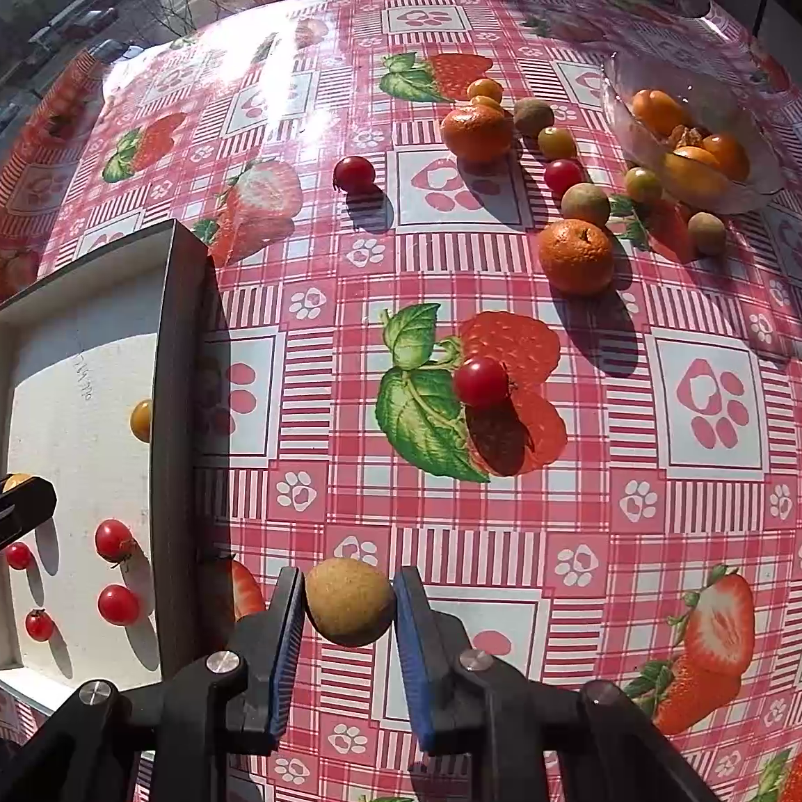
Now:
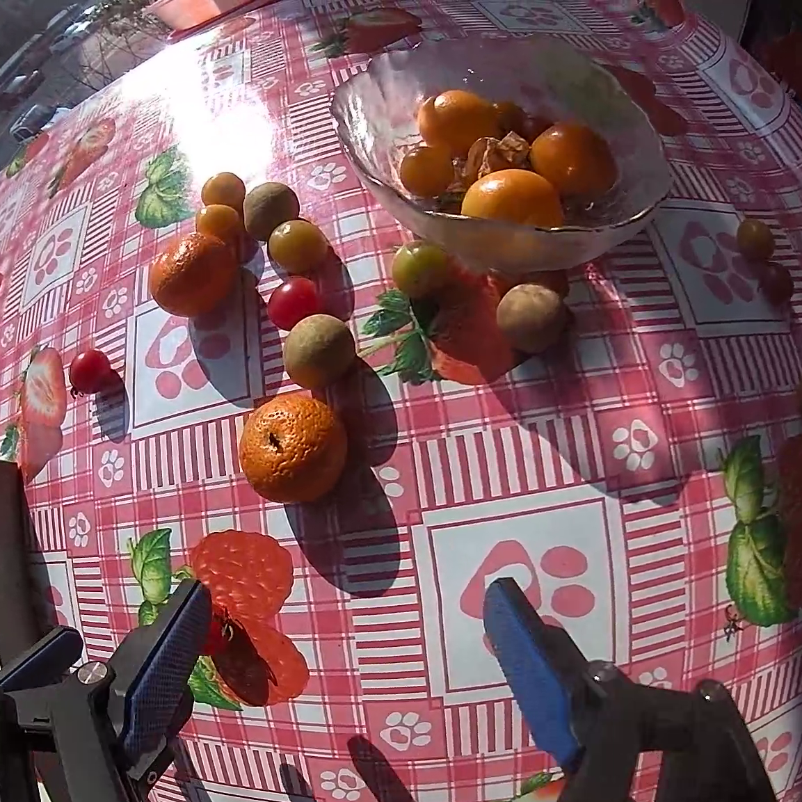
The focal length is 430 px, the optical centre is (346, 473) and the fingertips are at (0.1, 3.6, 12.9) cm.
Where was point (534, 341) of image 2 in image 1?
[713, 245]
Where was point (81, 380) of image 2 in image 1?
[343, 179]
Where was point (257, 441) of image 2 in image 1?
[569, 234]
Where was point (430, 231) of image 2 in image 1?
[652, 165]
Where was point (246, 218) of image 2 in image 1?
[517, 115]
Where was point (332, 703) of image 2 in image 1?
[583, 469]
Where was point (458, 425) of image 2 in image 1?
[667, 281]
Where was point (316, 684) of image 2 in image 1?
[572, 449]
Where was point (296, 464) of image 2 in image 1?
[598, 254]
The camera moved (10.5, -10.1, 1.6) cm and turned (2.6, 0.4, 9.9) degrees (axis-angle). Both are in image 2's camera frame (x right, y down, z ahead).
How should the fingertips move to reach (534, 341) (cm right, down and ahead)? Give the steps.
In image 1: (713, 245)
Lens distortion: too large to triangulate
Depth by eye ≈ 12.9 cm
Right of the camera ≈ 6.3 cm
Down from the camera ≈ -4.4 cm
Offset = (right, down, depth) − fingertips = (6.3, -4.4, 12.9) − (0.1, 3.6, 12.9) = (6.2, -8.0, 0.0) cm
Between the fingers? no
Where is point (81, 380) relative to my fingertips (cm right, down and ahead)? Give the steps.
In image 1: (343, 179)
Lens distortion: too large to triangulate
Depth by eye ≈ 17.9 cm
Right of the camera ≈ -13.1 cm
Down from the camera ≈ -4.6 cm
Offset = (right, down, depth) − fingertips = (-13.1, -4.6, 17.9) − (0.1, 3.6, 12.9) = (-13.2, -8.2, 5.0) cm
Between the fingers? no
